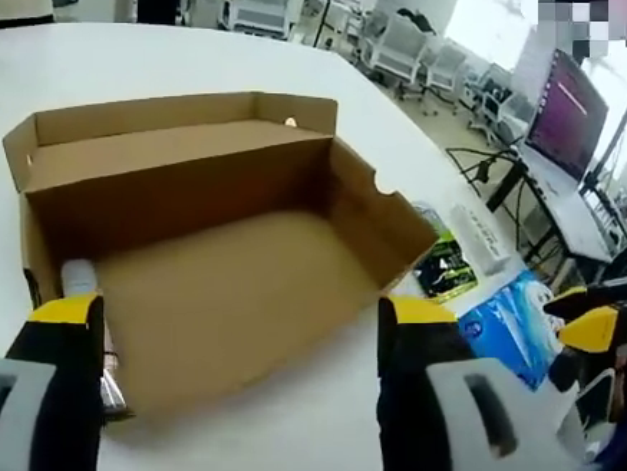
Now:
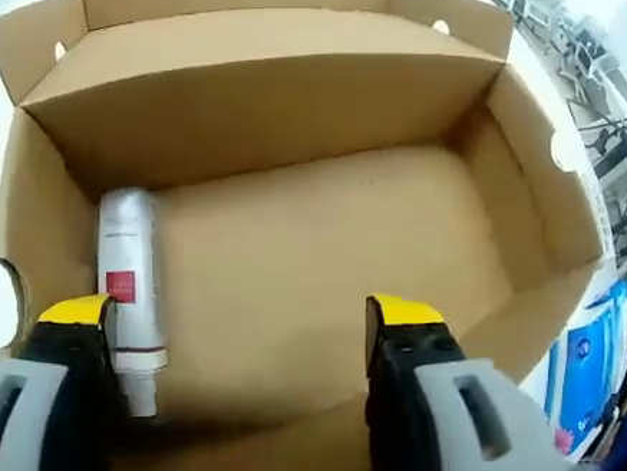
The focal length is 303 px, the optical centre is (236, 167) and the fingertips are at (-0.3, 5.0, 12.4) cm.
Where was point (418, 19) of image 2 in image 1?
[275, 119]
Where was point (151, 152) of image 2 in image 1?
[95, 231]
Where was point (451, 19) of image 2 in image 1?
[297, 115]
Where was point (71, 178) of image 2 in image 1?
[47, 248]
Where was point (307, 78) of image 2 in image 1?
[193, 175]
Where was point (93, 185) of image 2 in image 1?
[58, 256]
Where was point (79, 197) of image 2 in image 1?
[51, 263]
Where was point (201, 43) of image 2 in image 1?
[117, 158]
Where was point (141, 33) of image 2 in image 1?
[80, 149]
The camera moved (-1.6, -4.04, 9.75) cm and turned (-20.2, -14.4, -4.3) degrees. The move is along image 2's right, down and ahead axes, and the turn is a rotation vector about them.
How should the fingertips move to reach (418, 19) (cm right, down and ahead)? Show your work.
Match in image 1: (275, 119)
Lens distortion: too large to triangulate
Estimated depth: about 21.8 cm
Right of the camera: about 16.8 cm
Down from the camera: about -13.6 cm
From the fingertips = (right, down, depth) - fingertips = (16.8, -13.6, 21.8) - (-0.3, 5.0, 12.4) = (17.1, -18.6, 9.4) cm
Between the fingers? no
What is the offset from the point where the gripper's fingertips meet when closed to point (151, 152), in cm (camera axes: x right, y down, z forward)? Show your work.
Match in image 1: (95, 231)
Lens distortion: too large to triangulate
Estimated depth: about 14.7 cm
Right of the camera = (x - centre x) * depth / focal length = (151 - 236) * 14.7 / 303 = -4.1 cm
Down from the camera = (y - centre y) * depth / focal length = (152 - 167) * 14.7 / 303 = -0.7 cm
From the fingertips = (right, down, depth) - fingertips = (-4.1, -0.7, 14.7) - (-0.3, 5.0, 12.4) = (-3.8, -5.7, 2.3) cm
Between the fingers? no
